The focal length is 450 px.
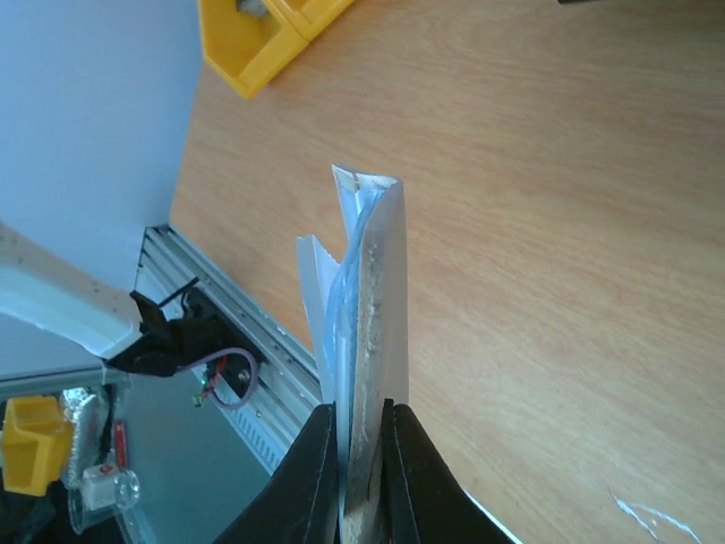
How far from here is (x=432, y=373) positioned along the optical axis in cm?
37.8

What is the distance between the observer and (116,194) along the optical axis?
744mm

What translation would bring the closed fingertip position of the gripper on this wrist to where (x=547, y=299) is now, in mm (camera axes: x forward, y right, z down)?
(216, 132, -12)

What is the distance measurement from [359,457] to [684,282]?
0.856 ft

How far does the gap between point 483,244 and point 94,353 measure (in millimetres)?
414

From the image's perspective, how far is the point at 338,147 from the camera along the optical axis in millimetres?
463

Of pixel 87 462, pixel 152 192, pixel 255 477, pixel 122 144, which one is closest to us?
pixel 255 477

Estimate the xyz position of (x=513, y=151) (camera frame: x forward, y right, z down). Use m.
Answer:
(0.331, 0.115, -0.087)

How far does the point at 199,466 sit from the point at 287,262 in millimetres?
358

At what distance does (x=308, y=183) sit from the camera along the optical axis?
495 mm

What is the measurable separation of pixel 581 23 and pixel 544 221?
135mm

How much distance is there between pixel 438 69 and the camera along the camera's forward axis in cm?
37.8

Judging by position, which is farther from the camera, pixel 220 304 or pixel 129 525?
pixel 129 525

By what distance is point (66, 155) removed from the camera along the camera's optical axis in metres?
0.67

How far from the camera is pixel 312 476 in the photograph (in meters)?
0.06

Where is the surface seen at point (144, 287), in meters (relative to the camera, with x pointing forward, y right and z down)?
(0.806, -0.391, 0.034)

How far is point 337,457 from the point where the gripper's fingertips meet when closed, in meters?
0.02

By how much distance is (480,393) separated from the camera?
1.136ft

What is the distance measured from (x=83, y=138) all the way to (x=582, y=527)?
0.78 meters

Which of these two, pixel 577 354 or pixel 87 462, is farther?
pixel 87 462

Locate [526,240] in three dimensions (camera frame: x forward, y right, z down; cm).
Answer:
(32.3, 12.1, -2.0)

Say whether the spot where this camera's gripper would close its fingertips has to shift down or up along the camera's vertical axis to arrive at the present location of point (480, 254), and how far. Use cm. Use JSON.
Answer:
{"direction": "up", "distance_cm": 4.5}

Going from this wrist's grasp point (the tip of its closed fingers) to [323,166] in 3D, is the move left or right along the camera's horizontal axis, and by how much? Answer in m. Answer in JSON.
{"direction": "left", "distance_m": 0.039}

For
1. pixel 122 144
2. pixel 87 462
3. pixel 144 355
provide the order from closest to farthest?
pixel 144 355, pixel 122 144, pixel 87 462

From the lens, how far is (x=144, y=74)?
27.35 inches

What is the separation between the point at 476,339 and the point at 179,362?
373 mm

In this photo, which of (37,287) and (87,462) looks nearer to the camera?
(37,287)
